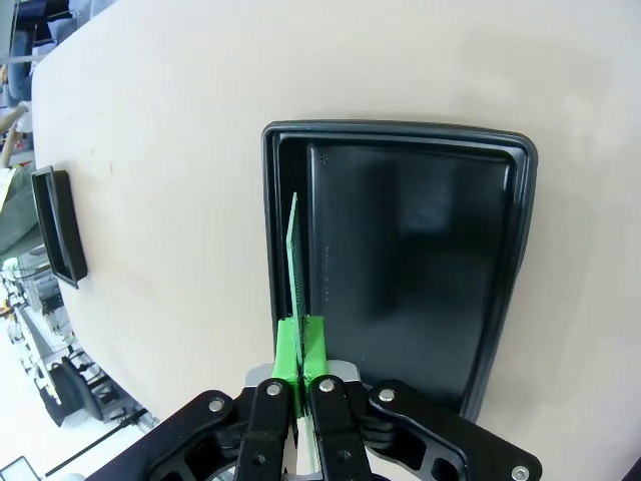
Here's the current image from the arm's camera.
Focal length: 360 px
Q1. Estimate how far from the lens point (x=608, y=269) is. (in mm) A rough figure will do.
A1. roughly 141 millimetres

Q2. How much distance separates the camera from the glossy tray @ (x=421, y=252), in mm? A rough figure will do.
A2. roughly 193 millimetres

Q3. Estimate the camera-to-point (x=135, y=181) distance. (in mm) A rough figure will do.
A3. roughly 330 millimetres

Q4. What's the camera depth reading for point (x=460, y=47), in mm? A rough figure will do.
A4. roughly 151 millimetres

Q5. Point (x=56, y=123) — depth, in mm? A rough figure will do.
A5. roughly 426 millimetres

